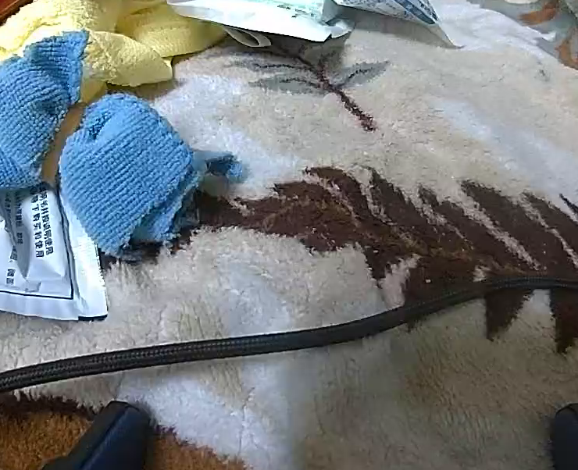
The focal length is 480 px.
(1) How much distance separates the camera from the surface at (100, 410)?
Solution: That's 4.1 inches.
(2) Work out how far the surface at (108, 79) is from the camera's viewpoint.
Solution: The depth is 6.7 inches.
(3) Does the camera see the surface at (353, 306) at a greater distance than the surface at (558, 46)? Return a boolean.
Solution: false
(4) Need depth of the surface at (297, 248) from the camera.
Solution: 5.1 inches, roughly.
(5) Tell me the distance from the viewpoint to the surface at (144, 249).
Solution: Looks like 5.3 inches.
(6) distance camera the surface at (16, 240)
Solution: 4.9 inches from the camera.
